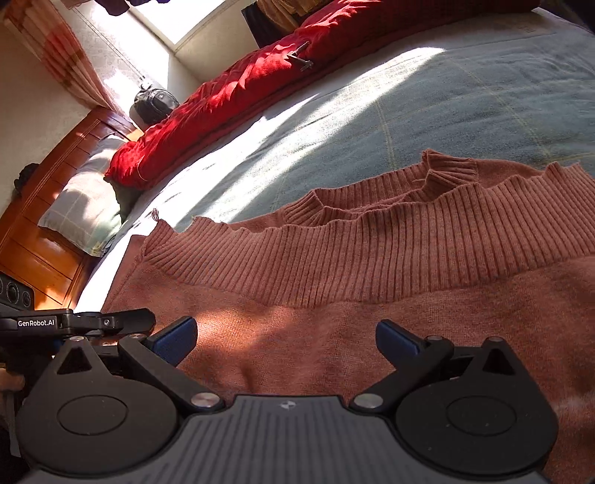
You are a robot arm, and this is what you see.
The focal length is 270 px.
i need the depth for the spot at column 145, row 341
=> Roughly 8.9 centimeters.
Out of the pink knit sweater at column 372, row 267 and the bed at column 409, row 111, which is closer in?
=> The pink knit sweater.
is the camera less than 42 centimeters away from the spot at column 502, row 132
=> Yes.
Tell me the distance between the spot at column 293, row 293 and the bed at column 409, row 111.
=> Roughly 28.1 centimeters.
